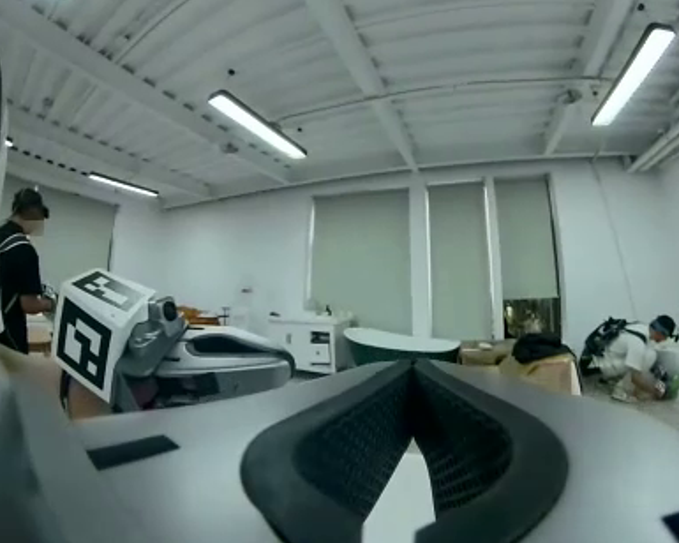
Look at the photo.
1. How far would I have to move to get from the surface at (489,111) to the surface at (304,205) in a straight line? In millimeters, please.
2764
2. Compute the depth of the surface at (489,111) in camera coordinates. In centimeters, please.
196.3
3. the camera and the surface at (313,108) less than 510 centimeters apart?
yes
